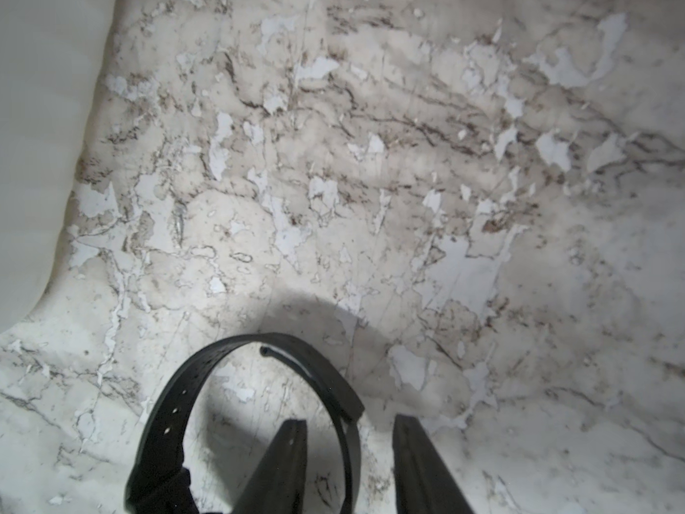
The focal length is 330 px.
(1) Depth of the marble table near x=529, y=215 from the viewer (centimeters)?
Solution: 10.8
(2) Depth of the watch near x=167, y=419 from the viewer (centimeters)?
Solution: 11.3
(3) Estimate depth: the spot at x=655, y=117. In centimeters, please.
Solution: 10.1
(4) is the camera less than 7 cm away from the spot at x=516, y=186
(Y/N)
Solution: N
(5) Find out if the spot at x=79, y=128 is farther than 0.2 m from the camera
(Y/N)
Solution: N
